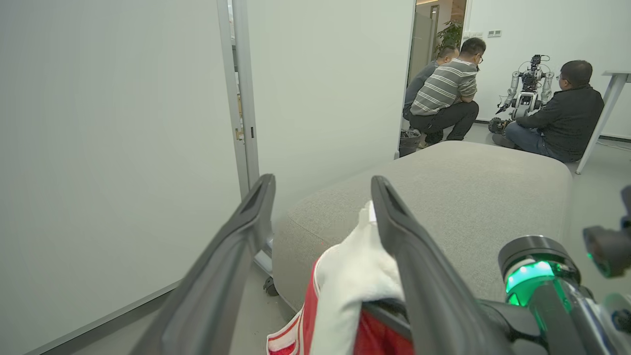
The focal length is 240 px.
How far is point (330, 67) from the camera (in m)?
0.899
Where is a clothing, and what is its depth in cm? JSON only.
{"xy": [450, 84], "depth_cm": 171.3}
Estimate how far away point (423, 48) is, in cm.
302.7
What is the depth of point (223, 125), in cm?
69.1
